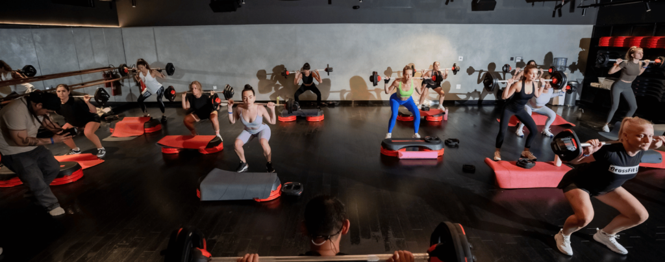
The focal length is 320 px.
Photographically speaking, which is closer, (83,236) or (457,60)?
(83,236)

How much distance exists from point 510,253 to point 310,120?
501 centimetres

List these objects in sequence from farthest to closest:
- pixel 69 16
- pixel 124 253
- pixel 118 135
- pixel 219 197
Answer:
pixel 69 16 > pixel 118 135 > pixel 219 197 > pixel 124 253

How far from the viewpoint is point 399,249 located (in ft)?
8.95

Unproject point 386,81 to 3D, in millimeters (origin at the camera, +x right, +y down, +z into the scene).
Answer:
(906, -834, 5449)

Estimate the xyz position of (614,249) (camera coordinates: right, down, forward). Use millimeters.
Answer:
(2309, 967, 2639)

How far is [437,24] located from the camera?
27.1ft

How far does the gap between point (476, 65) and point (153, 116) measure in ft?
27.1

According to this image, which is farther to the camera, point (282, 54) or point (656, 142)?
point (282, 54)

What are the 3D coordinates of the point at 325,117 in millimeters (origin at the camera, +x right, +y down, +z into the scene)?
(-172, -299, 7434)

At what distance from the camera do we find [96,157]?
4.76 metres

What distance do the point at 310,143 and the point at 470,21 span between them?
5670mm

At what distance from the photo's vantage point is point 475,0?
8.03 meters

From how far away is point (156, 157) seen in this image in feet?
16.0

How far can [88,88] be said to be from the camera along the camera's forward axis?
7906mm

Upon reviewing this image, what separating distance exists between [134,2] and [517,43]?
9.62m

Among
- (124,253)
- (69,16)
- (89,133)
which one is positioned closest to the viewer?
(124,253)

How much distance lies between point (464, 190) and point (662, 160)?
2.86 metres

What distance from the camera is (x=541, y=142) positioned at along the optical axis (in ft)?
17.8

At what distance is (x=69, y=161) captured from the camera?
4.20 metres

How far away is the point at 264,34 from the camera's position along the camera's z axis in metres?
8.45

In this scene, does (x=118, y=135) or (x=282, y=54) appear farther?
(x=282, y=54)

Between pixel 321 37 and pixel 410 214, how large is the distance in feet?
20.4
